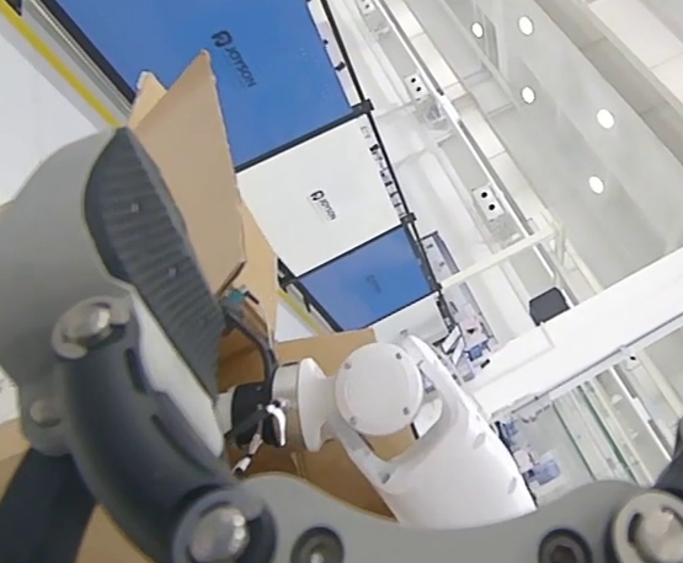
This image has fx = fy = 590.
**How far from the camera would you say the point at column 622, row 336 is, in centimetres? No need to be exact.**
548 centimetres

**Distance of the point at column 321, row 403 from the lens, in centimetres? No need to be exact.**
55 centimetres

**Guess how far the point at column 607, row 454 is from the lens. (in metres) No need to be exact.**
7.02 metres

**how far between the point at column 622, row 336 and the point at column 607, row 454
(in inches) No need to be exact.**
86 inches

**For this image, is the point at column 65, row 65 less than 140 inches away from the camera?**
Yes

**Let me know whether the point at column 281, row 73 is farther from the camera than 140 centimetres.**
Yes

